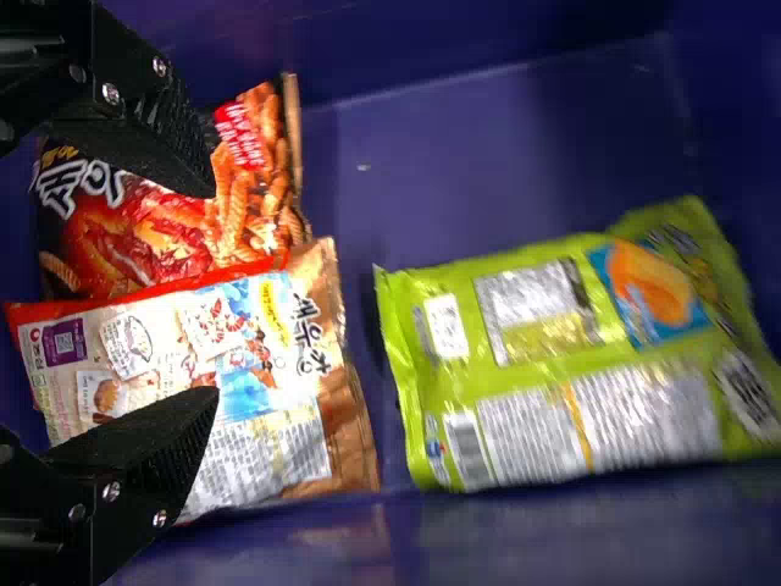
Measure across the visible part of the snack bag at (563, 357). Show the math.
Physical size ≈ 22.7 cm
Edge pixels: (398, 390), (754, 321)
Size in the image = √((754 − 398)² + (390 − 321)²) = 363 px
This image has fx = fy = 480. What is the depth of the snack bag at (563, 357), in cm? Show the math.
Depth = focal length × physical size / size in the image = 480 × 22.7 / 363 = 30.0 cm
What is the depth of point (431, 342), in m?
0.30
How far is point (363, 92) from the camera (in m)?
0.38
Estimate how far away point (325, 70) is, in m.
0.35
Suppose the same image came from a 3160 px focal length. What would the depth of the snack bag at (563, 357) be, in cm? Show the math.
Depth = focal length × physical size / size in the image = 3160 × 22.7 / 363 = 197.6 cm
